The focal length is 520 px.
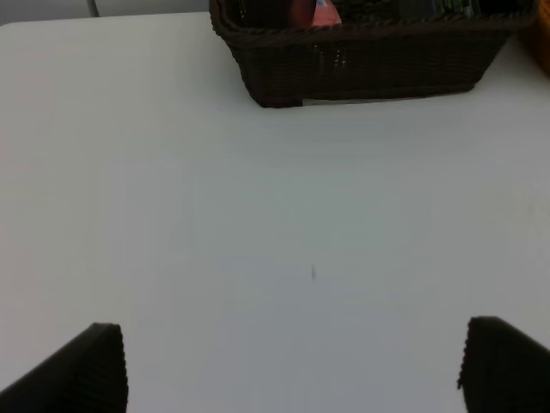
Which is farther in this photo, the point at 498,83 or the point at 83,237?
the point at 498,83

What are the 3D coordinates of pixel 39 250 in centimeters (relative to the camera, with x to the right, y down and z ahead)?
(-19.6, 4.0, 44.2)

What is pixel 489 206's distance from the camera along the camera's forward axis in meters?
0.474

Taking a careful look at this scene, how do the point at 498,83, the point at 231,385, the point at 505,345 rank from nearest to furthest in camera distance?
the point at 505,345, the point at 231,385, the point at 498,83

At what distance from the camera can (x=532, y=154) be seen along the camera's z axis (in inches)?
20.28

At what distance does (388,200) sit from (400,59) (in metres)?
0.135

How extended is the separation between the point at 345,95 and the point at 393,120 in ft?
0.184

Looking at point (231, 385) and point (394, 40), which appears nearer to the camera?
point (231, 385)

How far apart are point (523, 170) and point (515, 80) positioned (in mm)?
138

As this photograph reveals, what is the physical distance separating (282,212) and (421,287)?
0.440 feet

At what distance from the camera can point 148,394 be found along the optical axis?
1.202 ft

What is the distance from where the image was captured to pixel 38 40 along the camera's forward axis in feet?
2.066

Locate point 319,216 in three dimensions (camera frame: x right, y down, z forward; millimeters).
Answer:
(41, 12, 466)

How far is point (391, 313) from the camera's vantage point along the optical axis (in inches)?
16.03

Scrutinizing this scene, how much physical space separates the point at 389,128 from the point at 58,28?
16.55 inches

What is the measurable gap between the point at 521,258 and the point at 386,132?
17.6 centimetres

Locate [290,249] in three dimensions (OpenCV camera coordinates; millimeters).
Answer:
(15, 40, 443)

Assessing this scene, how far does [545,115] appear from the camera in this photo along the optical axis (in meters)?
0.550

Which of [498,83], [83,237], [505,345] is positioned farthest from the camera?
[498,83]

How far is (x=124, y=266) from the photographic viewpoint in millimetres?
432

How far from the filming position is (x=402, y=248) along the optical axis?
0.445 meters

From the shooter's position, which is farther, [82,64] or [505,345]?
[82,64]

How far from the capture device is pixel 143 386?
14.56 inches
